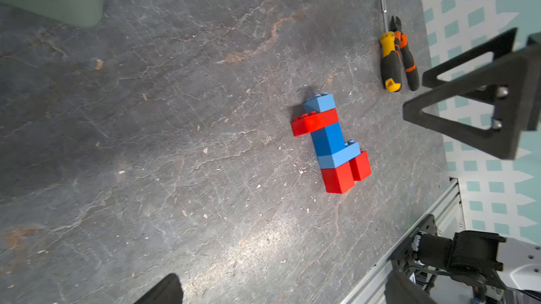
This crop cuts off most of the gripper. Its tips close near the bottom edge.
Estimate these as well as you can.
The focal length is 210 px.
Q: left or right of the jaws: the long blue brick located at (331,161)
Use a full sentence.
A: Relative to my fingers, the long blue brick located at (331,161) is on my right.
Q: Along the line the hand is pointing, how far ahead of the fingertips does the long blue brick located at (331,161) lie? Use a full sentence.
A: Measured along the approach axis, the fingertips are short of the long blue brick located at (331,161) by 21 cm.
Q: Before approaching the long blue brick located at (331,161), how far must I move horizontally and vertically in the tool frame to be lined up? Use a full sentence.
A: In the gripper's frame, pointing the fingers straight at the long blue brick located at (331,161) calls for a shift of 7 cm to the right and 4 cm down.
